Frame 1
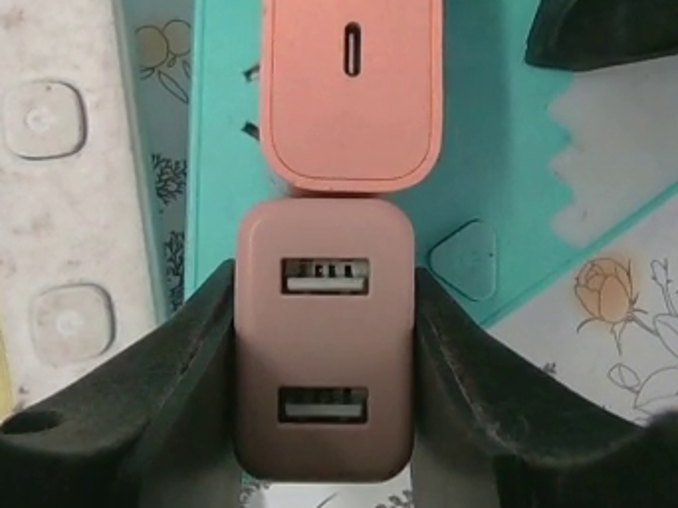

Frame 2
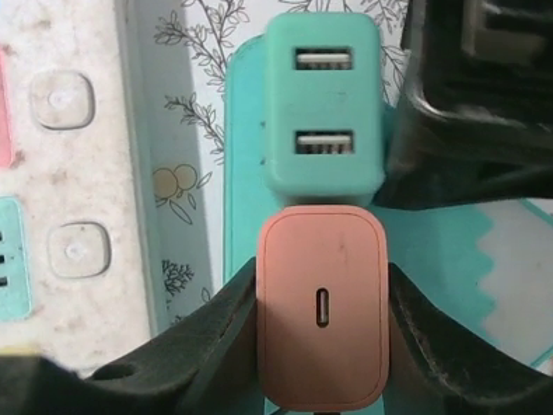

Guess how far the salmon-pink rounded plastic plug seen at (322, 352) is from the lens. Its depth is about 0.113 meters.
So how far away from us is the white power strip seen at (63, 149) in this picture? Its depth is about 0.153 meters.
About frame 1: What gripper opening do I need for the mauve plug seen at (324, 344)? 0.026 meters or so.
